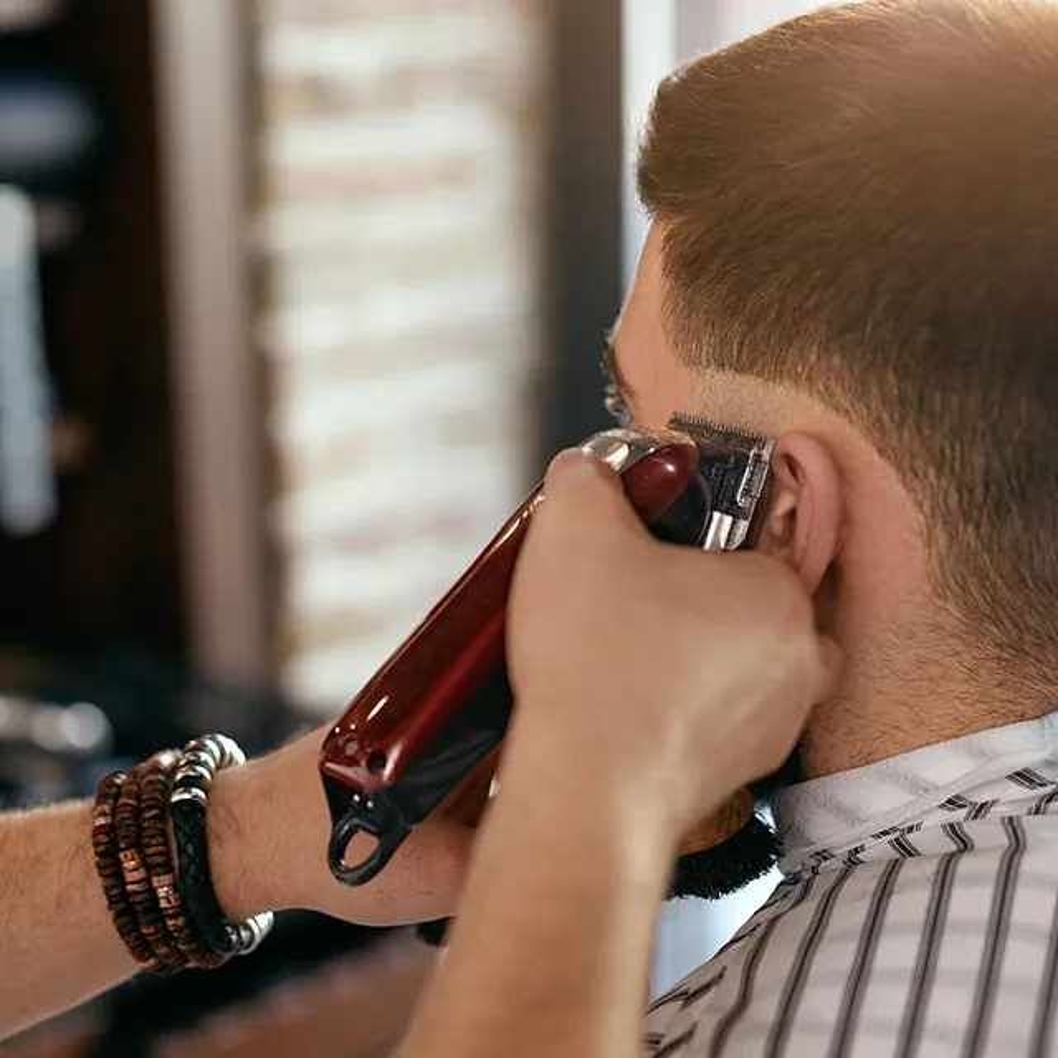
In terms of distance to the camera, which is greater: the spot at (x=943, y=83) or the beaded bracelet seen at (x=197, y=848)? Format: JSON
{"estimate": "beaded bracelet seen at (x=197, y=848)"}
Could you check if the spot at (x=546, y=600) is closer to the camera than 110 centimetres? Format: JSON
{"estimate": true}
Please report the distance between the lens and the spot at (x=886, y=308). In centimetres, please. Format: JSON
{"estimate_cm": 65.7}
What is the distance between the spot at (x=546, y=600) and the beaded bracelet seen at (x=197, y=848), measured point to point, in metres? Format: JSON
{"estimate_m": 0.195}
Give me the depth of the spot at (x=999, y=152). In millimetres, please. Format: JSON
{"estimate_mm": 647}
